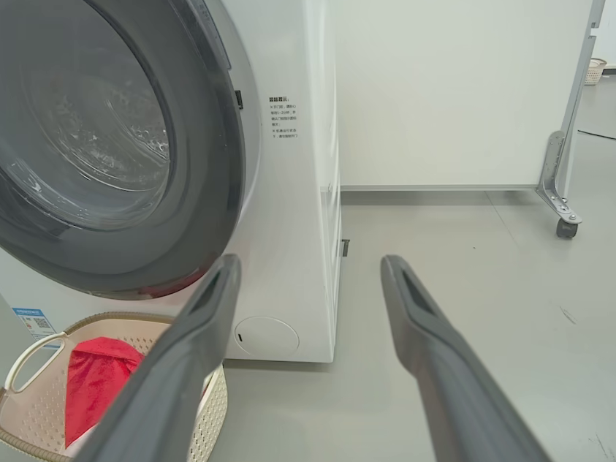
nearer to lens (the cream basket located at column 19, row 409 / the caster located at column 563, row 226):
cream basket
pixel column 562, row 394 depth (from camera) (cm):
55
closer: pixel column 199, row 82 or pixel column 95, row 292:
pixel column 199, row 82
